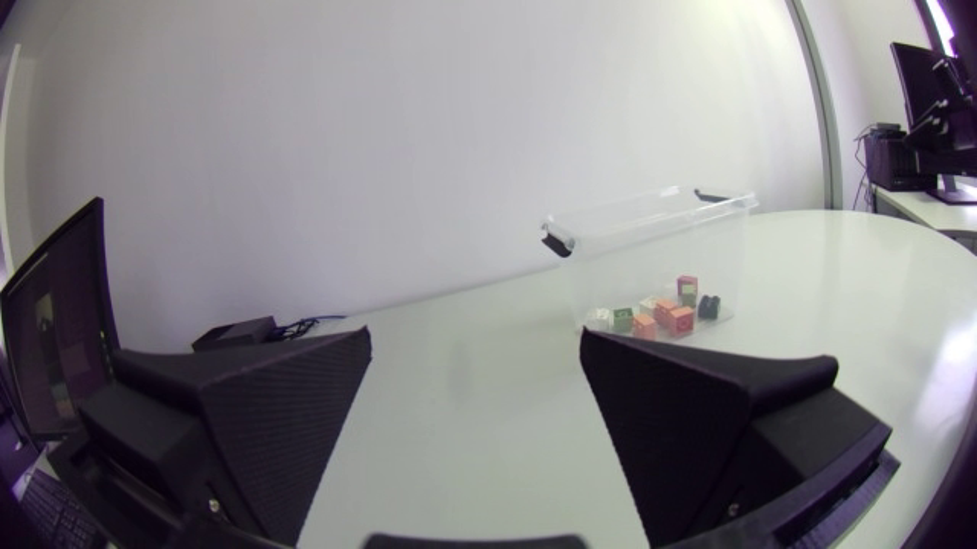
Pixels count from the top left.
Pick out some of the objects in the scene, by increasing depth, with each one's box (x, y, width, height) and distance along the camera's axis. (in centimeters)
1. clear plastic storage box: [543, 186, 214, 156]; 36.7 cm
2. white cube: [585, 308, 27, 23]; 38.6 cm
3. green cube: [679, 284, 19, 24]; 38.6 cm
4. green cube: [612, 308, 22, 26]; 38.8 cm
5. orange cube: [634, 314, 22, 26]; 39.4 cm
6. black object: [698, 296, 23, 24]; 39.5 cm
7. orange cube: [669, 307, 26, 30]; 39.9 cm
8. black object: [192, 316, 84, 36]; 67.6 cm

